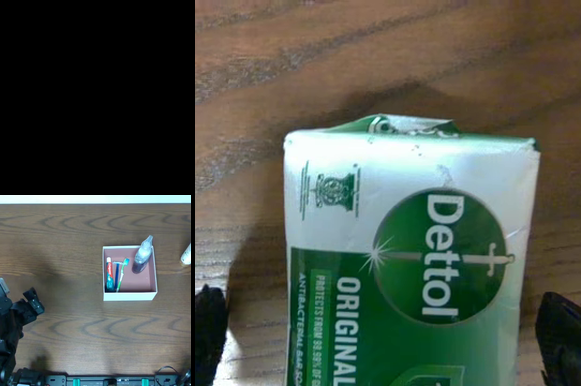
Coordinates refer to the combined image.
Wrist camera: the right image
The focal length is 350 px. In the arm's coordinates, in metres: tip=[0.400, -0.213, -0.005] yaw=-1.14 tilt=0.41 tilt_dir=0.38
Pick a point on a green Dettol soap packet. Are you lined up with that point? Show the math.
Green Dettol soap packet: pixel (411, 247)
Spot straight below the gripper: (379, 319)
Gap right in the image ≈ 0.006 m
Gap up in the image ≈ 0.025 m
Image right, in the arm's axes = (cos(yaw), sin(yaw)) = (cos(-1.14), sin(-1.14)) = (0.418, -0.909)
Image up, in the arm's axes = (-sin(yaw), cos(yaw)) = (0.909, 0.418)
Move = gap right * image right + gap up * image up = 0.006 * (0.418, -0.909) + 0.025 * (0.909, 0.418) = (0.025, 0.005) m
Goal = tip + move = (0.400, -0.213) + (0.025, 0.005) = (0.425, -0.208) m
Distance to move = sqrt(0.025^2 + 0.005^2) = 0.025 m
Lined up (within 0.02 m)? 0.025 >= 0.02, so no
